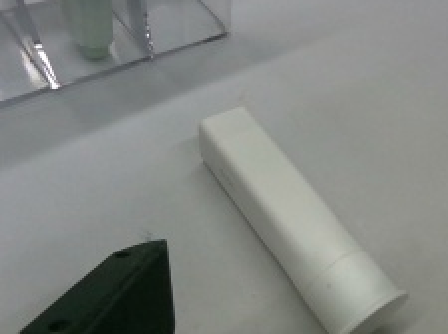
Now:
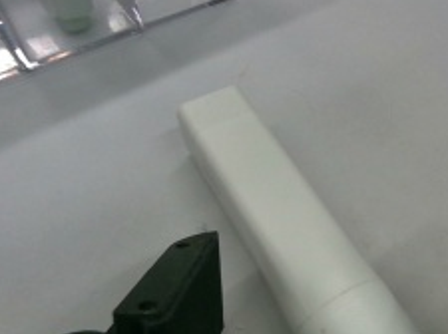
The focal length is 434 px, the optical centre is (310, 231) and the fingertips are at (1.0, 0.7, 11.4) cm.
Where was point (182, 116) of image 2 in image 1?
[203, 129]
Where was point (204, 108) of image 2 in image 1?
[221, 123]
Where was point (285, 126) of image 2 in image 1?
[282, 139]
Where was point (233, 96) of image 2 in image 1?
[243, 114]
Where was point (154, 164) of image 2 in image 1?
[173, 168]
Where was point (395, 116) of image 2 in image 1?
[366, 133]
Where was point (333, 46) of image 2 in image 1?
[315, 77]
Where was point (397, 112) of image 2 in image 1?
[367, 130]
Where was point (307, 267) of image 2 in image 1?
[313, 241]
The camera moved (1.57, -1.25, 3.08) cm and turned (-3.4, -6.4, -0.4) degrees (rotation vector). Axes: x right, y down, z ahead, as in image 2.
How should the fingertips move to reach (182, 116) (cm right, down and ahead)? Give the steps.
Same point in image 1: (203, 129)
Lens distortion: small
Corrected for the turn = (203, 129) rotated by (3.4, 6.4, 0.4) degrees = (253, 103)
Shift in x = 253 - 182 = 71 px
Pixels from centre = 253 - 310 = -57 px
Depth = (focal length · move right - pixels from centre · move ahead) / shift = (434 · 1.57 - (-57) · 3.08) / 71 = (681.38 - (-175.56)) / 71 = 856.94 / 71 = 12.1 cm
Right of the camera = (x - centre x) · depth / focal length = (182 - 310) · 12.1 / 434 = -3.6 cm
Down from the camera = (y - centre y) · depth / focal length = (116 - 231) · 12.1 / 434 = -3.2 cm
Offset = (right, down, depth) - fingertips = (-3.6, -3.2, 12.1) - (1.0, 0.7, 11.4) = (-4.6, -3.9, 0.7) cm
Is that point where the fingertips would close? no
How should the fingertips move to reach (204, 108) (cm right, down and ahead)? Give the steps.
Same point in image 1: (221, 123)
Lens distortion: small
Corrected for the turn = (221, 123) rotated by (3.4, 6.4, 0.4) degrees = (270, 97)
Shift in x = 270 - 204 = 66 px
Pixels from centre = 270 - 310 = -40 px
Depth = (focal length · move right - pixels from centre · move ahead) / shift = (434 · 1.57 - (-40) · 3.08) / 66 = (681.38 - (-123.2)) / 66 = 804.58 / 66 = 12.2 cm
Right of the camera = (x - centre x) · depth / focal length = (204 - 310) · 12.2 / 434 = -3.0 cm
Down from the camera = (y - centre y) · depth / focal length = (108 - 231) · 12.2 / 434 = -3.5 cm
Offset = (right, down, depth) - fingertips = (-3.0, -3.5, 12.2) - (1.0, 0.7, 11.4) = (-4.0, -4.2, 0.8) cm
Is that point where the fingertips would close? no
